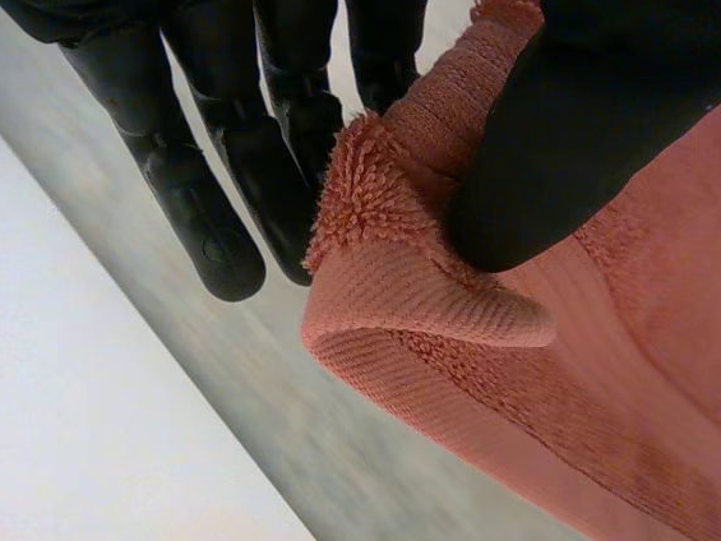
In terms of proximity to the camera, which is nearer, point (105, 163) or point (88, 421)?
point (88, 421)

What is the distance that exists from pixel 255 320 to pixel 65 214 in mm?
323

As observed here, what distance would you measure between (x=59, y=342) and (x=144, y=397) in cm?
12.3

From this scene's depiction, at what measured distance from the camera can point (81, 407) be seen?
1.795ft

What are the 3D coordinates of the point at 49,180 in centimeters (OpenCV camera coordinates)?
(-43.4, -12.5, 70.1)

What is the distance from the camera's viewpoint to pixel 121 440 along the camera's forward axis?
1.758 ft

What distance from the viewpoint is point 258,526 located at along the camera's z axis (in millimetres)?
508

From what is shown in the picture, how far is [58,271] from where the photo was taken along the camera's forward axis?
0.631 metres

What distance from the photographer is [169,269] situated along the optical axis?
62.8 centimetres

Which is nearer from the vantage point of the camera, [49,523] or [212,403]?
[49,523]

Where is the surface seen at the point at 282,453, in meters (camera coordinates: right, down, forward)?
(-0.086, 0.203, 0.549)

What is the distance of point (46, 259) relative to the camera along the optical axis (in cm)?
63.6

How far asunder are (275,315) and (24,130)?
487 mm

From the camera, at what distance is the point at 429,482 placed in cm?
50.4

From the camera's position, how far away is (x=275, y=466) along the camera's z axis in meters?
0.548

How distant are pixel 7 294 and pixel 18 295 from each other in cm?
1.2

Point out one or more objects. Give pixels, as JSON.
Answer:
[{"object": "towel", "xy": [467, 308]}]
